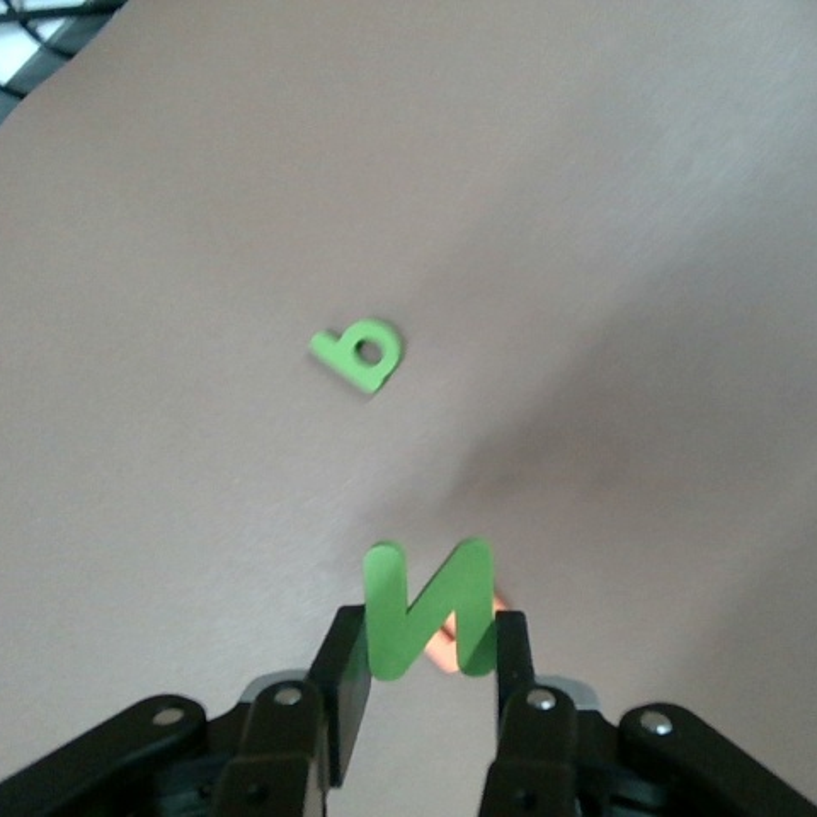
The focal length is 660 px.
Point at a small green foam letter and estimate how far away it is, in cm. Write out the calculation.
Position in the image: (460, 588)
Opposite edges: (366, 611), (492, 607)
Size in pixels = √((492 - 366)² + (611 - 607)²) = 126 px
Physical size ≈ 2.9 cm
Depth = focal length · physical size / size in pixels = 660 · 2.9 / 126 = 15.2 cm
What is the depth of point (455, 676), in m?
0.26
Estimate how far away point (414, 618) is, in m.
0.15
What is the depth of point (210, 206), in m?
0.27
